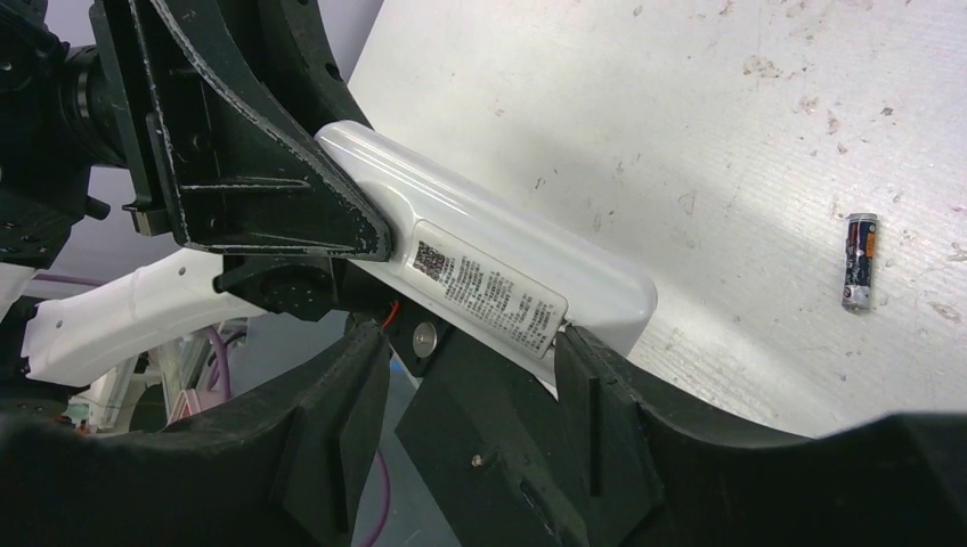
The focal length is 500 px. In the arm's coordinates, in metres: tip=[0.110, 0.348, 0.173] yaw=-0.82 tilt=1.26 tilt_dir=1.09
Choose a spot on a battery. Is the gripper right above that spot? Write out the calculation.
Battery: pixel (861, 233)
Going straight down, the gripper lands at: (503, 337)
Offset right in the image: about 0.080 m
Offset up in the image: about 0.051 m
Image right, in the arm's axes = (cos(yaw), sin(yaw)) = (cos(-0.82), sin(-0.82)) = (0.682, -0.731)
Image up, in the arm's axes = (-sin(yaw), cos(yaw)) = (0.731, 0.682)
Move = offset right * image right + offset up * image up = 0.080 * (0.682, -0.731) + 0.051 * (0.731, 0.682) = (0.092, -0.024) m
Target = tip + move = (0.110, 0.348) + (0.092, -0.024) = (0.202, 0.324) m
Distance to move = sqrt(0.092^2 + (-0.024)^2) = 0.095 m
Lined up (within 0.02 m)? 0.095 >= 0.02, so no
